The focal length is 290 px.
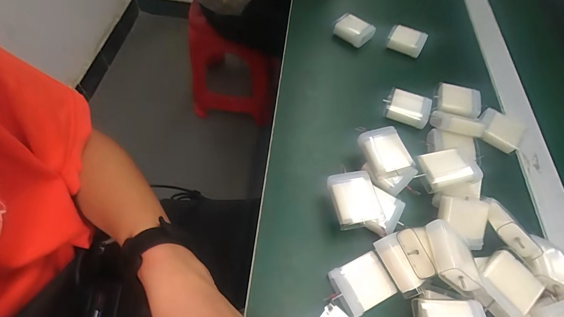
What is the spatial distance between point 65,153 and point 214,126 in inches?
44.44

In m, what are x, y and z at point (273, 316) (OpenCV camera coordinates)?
(-0.007, 0.143, 0.262)

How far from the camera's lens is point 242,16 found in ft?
2.595

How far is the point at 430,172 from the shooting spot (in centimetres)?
30.4

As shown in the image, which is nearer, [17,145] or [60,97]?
[17,145]

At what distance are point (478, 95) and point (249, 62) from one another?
0.789m

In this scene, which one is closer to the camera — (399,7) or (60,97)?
(60,97)

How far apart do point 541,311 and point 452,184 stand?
0.120 m

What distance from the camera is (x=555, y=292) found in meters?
0.253

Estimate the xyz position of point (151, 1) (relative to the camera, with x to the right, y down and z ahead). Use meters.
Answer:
(-0.758, -0.913, 1.688)

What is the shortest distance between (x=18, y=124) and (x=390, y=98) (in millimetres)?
395

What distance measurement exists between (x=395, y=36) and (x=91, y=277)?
0.502 meters

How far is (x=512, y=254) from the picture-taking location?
257 mm

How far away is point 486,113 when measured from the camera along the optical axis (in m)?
0.360

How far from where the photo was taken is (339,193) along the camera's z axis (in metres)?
0.281

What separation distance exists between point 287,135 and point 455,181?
7.38 inches

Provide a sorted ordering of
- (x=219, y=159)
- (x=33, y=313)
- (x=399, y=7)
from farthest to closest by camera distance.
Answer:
(x=219, y=159) > (x=399, y=7) > (x=33, y=313)

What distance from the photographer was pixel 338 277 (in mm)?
260

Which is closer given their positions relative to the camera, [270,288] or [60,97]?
[270,288]

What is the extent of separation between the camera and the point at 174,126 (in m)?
1.771

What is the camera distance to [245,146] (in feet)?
4.458

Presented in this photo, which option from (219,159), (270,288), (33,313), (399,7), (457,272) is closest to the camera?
(457,272)

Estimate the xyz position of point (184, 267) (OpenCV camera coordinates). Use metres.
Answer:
(-0.082, 0.093, 0.245)
